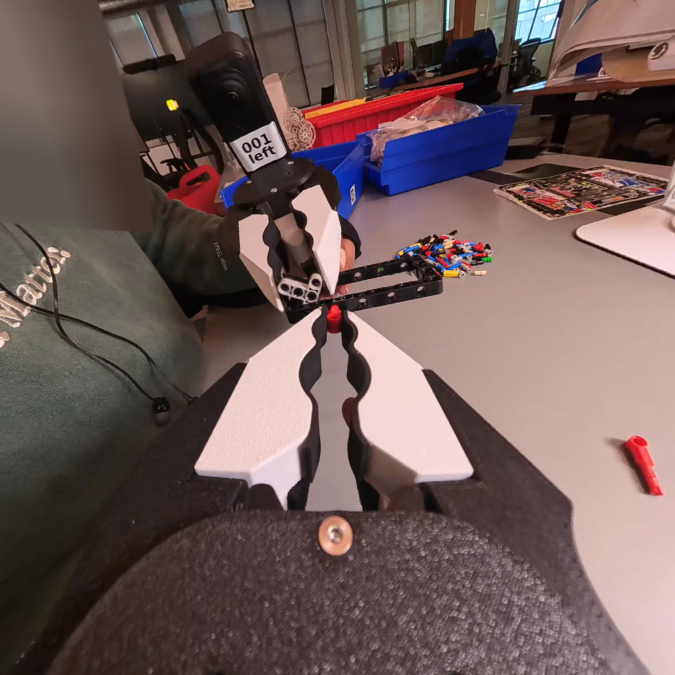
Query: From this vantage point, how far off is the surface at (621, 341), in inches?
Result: Roughly 9.0 inches from the viewpoint.
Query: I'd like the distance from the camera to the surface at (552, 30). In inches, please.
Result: Depth: 171.7 inches.
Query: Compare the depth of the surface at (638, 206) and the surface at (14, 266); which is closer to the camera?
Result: The nearer one is the surface at (14, 266).
